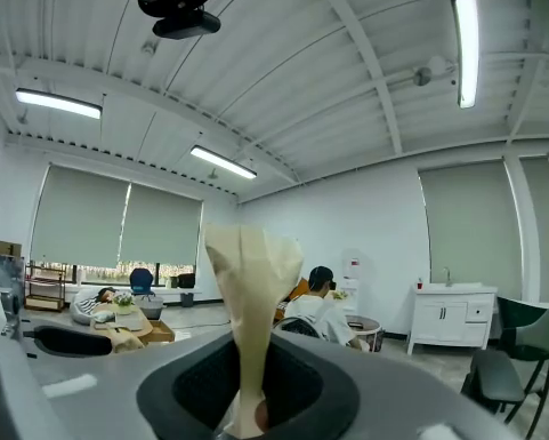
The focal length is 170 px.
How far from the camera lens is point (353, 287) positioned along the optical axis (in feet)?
7.477

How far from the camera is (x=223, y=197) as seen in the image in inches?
173.47

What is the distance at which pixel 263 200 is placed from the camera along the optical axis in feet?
13.746

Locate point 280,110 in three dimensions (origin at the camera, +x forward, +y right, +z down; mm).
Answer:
(1990, 94, -1348)

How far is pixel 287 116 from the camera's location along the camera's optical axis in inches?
81.88

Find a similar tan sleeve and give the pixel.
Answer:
(252, 284)

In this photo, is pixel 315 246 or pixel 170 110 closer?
pixel 170 110

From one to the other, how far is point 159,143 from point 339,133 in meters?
2.755

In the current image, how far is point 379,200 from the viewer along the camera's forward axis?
2.574 meters

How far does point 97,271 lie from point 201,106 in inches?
131.24

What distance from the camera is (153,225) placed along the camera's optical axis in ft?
10.200

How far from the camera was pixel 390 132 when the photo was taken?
1962 millimetres

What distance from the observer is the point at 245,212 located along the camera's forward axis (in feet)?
14.759

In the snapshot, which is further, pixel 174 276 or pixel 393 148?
pixel 174 276

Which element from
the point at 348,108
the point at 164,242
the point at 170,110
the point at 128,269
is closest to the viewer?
the point at 170,110

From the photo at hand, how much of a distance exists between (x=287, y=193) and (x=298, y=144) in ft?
4.246

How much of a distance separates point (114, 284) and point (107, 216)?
1.328 metres

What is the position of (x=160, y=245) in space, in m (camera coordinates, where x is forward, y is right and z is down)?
(3.180, -2.432, 0.490)
